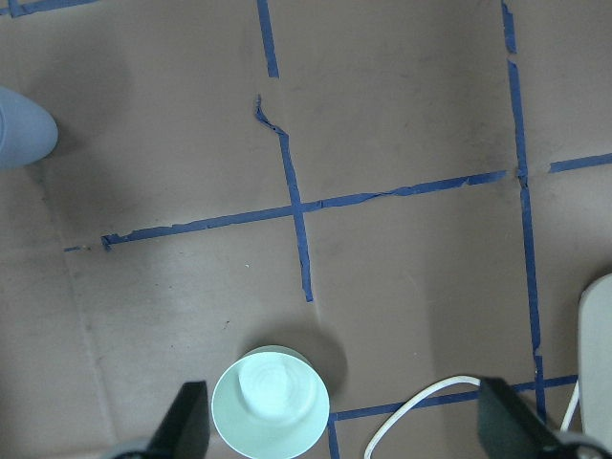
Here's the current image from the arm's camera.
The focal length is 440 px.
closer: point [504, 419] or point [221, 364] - Point [504, 419]
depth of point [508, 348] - 48.4 centimetres
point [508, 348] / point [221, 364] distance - 31.5 centimetres
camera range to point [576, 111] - 44.7 centimetres
